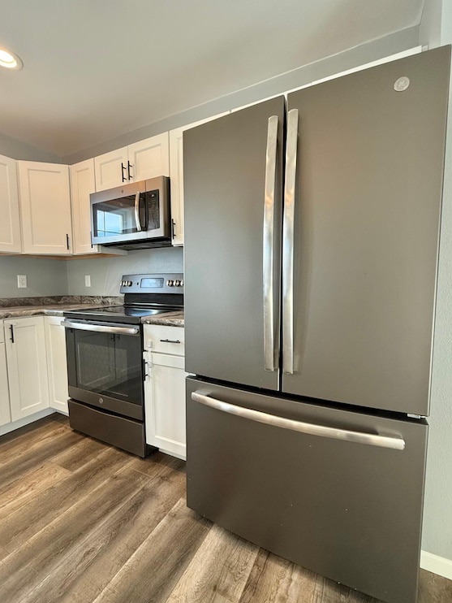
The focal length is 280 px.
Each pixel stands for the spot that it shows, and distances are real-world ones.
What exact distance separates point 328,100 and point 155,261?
177 cm

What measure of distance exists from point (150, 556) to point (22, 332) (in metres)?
1.70

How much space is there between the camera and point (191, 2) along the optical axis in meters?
1.34

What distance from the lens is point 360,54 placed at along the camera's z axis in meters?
1.69

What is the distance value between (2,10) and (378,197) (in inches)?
74.6

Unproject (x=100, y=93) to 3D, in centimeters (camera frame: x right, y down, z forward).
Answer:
(-88, -144, 196)

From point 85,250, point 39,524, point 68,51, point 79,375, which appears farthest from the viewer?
point 85,250

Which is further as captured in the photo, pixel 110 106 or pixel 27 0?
pixel 110 106

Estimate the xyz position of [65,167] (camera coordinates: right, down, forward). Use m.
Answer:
(-1.38, -1.15, 2.40)

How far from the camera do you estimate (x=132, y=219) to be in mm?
2000

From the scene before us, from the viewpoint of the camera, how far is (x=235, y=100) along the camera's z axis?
6.76 feet

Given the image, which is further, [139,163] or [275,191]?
[139,163]

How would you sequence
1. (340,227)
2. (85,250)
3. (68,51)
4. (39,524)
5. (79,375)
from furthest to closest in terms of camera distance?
(85,250) > (79,375) > (68,51) > (39,524) > (340,227)

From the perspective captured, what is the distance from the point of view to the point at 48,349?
85.1 inches

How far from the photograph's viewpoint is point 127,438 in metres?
1.78

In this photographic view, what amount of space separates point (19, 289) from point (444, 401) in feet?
10.3

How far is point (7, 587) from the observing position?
100cm

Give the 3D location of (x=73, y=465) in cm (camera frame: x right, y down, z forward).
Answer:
(-95, 101, 170)

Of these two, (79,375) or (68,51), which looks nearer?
(68,51)

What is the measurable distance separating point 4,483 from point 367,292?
209 centimetres

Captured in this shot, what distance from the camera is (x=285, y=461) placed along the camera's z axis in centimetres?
105

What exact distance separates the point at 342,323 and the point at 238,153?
72 cm

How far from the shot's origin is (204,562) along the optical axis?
112 centimetres
